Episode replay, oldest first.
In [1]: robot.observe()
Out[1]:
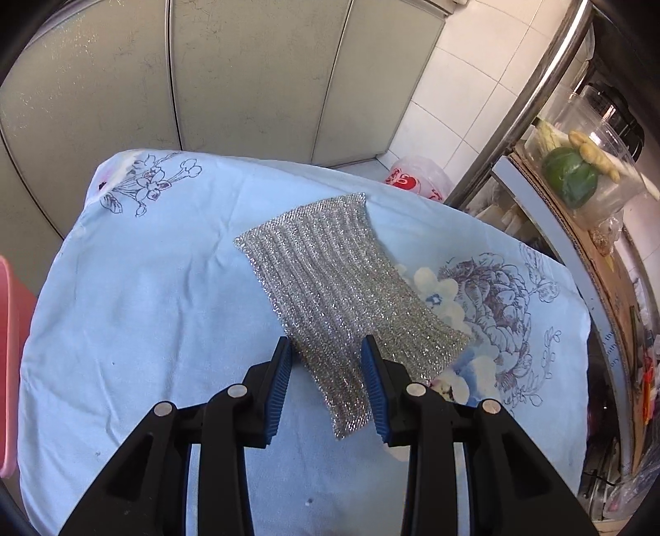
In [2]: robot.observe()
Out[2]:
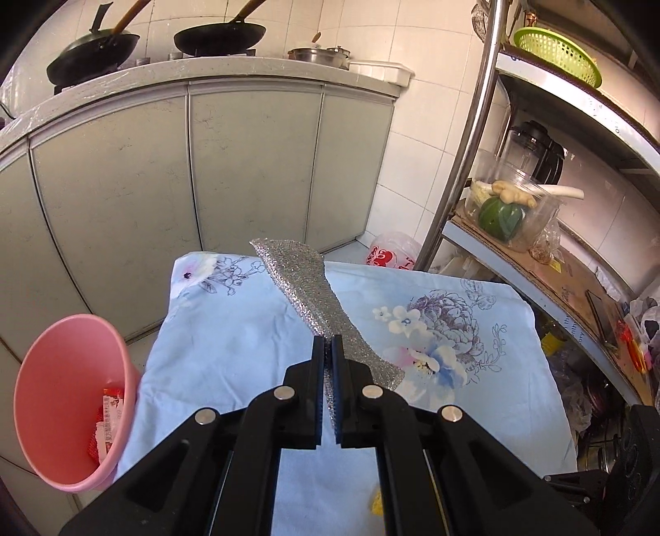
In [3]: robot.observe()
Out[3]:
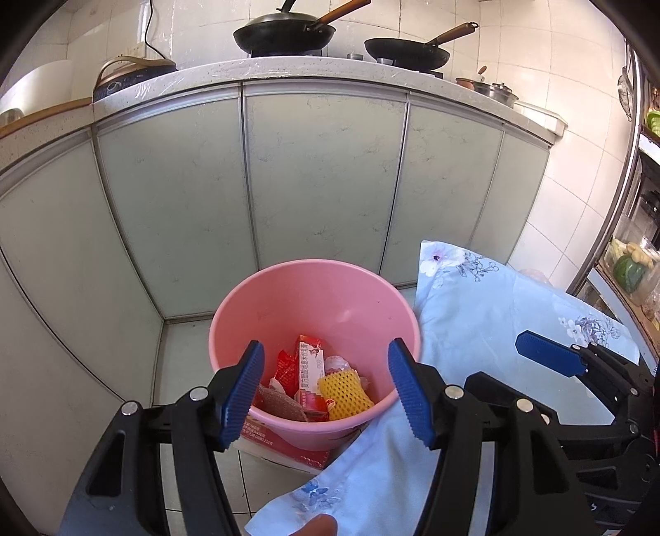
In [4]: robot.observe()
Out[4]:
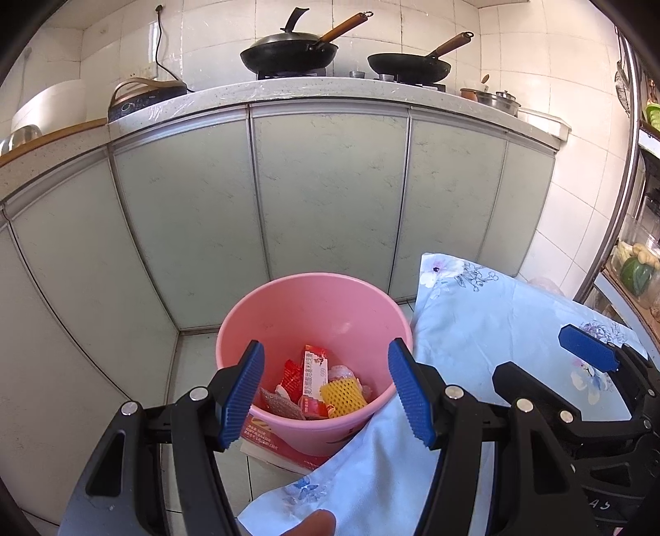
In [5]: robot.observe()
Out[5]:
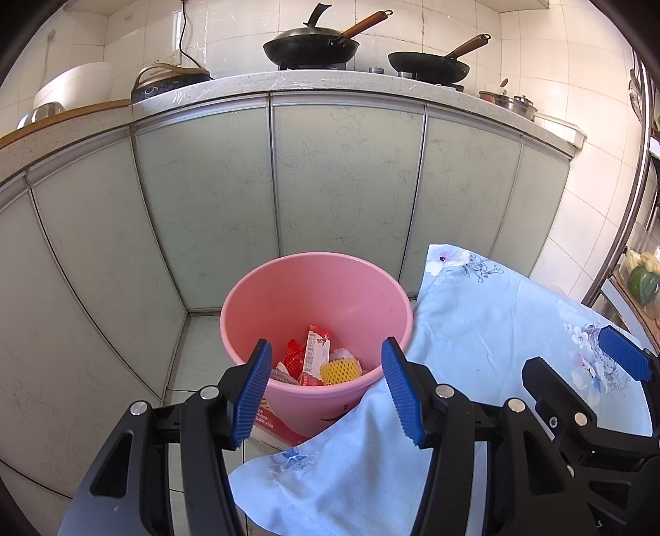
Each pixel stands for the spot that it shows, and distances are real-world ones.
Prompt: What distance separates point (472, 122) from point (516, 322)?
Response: That's roughly 59.2 centimetres.

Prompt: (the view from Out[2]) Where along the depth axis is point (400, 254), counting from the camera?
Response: Its depth is about 92.3 centimetres.

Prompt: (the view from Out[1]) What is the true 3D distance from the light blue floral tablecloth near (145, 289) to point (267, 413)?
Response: 10.9 centimetres

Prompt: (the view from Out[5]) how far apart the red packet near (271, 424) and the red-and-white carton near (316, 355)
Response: Estimated: 15.4 centimetres.

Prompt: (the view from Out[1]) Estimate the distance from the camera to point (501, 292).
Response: About 17.6 centimetres.

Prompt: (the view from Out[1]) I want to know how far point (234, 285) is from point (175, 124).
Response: ~51.4 centimetres

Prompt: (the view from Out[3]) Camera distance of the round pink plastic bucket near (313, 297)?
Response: Looks like 37.0 centimetres.

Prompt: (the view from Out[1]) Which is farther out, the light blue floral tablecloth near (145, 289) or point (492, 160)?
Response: Probably point (492, 160).

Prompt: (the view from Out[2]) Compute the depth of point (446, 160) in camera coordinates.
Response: Around 78.4 centimetres.

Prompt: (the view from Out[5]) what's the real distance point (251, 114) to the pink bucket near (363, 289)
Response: Around 47.8 centimetres, point to point.

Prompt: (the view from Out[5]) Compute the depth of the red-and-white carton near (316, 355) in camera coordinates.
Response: That's 39.2 centimetres.

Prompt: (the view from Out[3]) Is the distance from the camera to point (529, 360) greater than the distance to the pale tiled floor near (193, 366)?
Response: No

